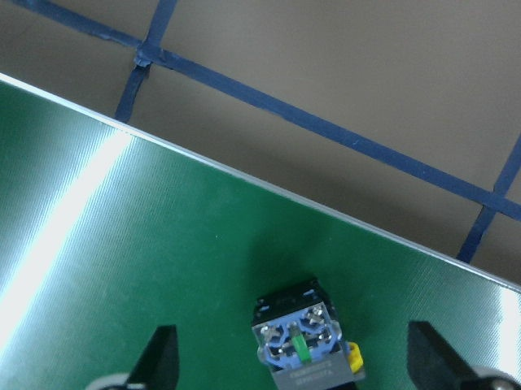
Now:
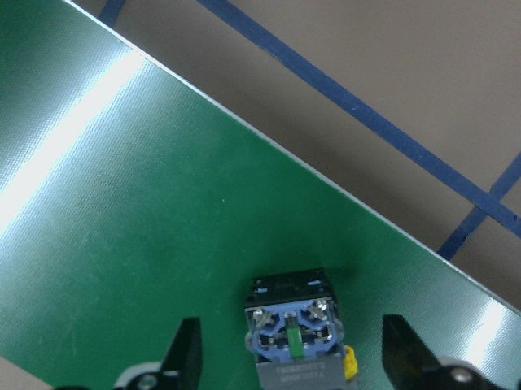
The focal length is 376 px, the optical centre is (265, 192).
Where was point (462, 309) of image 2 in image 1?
[492, 308]
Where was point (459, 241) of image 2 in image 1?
[476, 240]
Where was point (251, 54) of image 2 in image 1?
[255, 116]
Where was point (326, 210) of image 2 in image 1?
[352, 247]
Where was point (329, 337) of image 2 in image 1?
moved
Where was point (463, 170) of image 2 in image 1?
[465, 176]
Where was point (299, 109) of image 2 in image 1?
[306, 153]
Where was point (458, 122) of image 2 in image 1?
[450, 135]
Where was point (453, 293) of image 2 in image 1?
[480, 296]
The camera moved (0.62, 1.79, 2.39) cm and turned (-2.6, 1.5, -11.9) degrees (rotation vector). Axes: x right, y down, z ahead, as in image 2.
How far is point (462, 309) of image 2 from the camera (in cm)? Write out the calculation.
Same point in image 1: (492, 308)
Lens distortion: small
Without the rotation = (492, 308) rotated by (2.6, -1.5, 11.9) degrees = (449, 330)
Shift in y = 330 - 309 = 21 px
Pixels from centre = 330 - 192 = 138 px
Depth = (focal length * move down - pixels from centre * move ahead) / shift = (376 * 1.79 - 138 * 2.39) / 21 = (673.04 - 329.82) / 21 = 343.22 / 21 = 16.3 cm
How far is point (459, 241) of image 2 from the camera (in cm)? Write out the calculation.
Same point in image 1: (476, 240)
Lens distortion: small
Without the rotation = (476, 240) rotated by (2.6, -1.5, 11.9) degrees = (450, 263)
Shift in y = 263 - 241 = 22 px
Pixels from centre = 263 - 192 = 71 px
Depth = (focal length * move down - pixels from centre * move ahead) / shift = (376 * 1.79 - 71 * 2.39) / 22 = (673.04 - 169.69) / 22 = 503.35 / 22 = 22.9 cm
